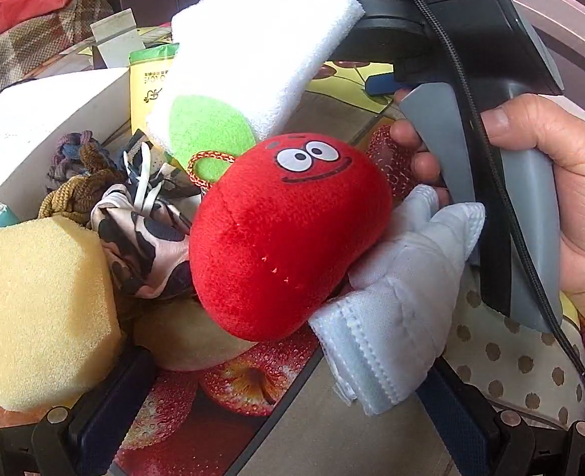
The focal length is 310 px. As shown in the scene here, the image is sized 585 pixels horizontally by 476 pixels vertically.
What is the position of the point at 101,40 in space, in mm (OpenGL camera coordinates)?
(-215, 238, -254)

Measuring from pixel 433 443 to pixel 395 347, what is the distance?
0.163 ft

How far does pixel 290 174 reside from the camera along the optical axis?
0.250 feet

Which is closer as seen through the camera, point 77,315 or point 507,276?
point 77,315

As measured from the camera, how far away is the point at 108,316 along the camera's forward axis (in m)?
0.07

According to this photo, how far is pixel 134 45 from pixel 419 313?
0.40 meters

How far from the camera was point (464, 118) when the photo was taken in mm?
102

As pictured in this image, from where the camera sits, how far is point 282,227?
7.1 centimetres

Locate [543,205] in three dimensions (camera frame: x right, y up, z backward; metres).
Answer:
(0.094, 0.015, -0.088)

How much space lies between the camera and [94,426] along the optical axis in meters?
0.06

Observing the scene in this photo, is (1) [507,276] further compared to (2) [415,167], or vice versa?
(2) [415,167]

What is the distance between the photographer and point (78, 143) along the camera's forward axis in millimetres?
142

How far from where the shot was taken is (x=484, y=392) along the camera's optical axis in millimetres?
96

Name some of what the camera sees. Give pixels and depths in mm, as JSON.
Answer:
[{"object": "yellow sponge", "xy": [32, 306], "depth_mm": 63}, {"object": "red plush toy", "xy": [288, 236], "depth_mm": 71}, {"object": "patterned fabric pouch", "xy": [137, 236], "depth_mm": 98}, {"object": "pale blue mitten", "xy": [394, 311], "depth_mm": 79}, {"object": "white sponge", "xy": [258, 40], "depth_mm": 91}]

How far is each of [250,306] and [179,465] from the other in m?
0.07

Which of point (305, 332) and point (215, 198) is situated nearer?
point (215, 198)

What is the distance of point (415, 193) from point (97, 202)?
12.3cm

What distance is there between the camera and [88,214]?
0.10 meters
